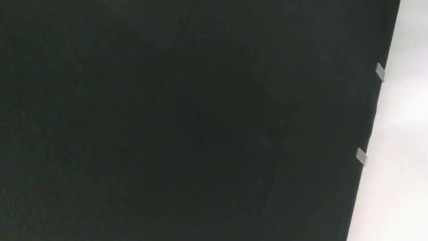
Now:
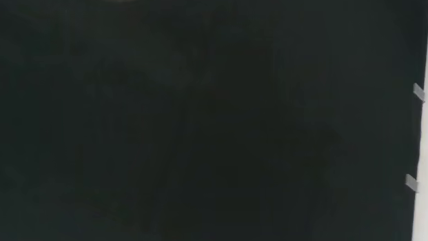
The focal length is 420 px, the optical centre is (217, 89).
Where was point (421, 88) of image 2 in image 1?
[383, 67]
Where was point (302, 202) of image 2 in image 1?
[263, 168]
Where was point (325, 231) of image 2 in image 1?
[280, 196]
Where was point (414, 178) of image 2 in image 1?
[364, 152]
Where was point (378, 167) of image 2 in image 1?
[334, 139]
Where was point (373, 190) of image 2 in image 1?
[327, 160]
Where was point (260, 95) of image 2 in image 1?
[238, 61]
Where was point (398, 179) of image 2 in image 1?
[348, 152]
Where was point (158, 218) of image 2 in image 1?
[128, 175]
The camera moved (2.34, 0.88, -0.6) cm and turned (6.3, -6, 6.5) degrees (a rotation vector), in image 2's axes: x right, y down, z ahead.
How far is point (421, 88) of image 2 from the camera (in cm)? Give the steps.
In image 1: (383, 67)
Lens distortion: small
Without the rotation = (383, 67) rotated by (-6.3, 6, -6.5) degrees = (435, 91)
Parallax in x = 435 - 421 = 14 px
Pixels from centre = 435 - 217 = 218 px
Depth = (focal length × move right - pixels from centre × move ahead) / parallax = (420 × 2.34 - 218 × (-0.6)) / 14 = (982.8 - (-130.8)) / 14 = 1113.6 / 14 = 79.5 cm
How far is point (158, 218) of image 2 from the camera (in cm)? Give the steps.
In image 1: (128, 175)
Lens distortion: small
Without the rotation = (128, 175) rotated by (-6.3, 6, -6.5) degrees = (184, 230)
Parallax in x = 184 - 158 = 26 px
Pixels from centre = 184 - 217 = -33 px
Depth = (focal length × move right - pixels from centre × move ahead) / parallax = (420 × 2.34 - (-33) × (-0.6)) / 26 = (982.8 - 19.8) / 26 = 963 / 26 = 37.0 cm
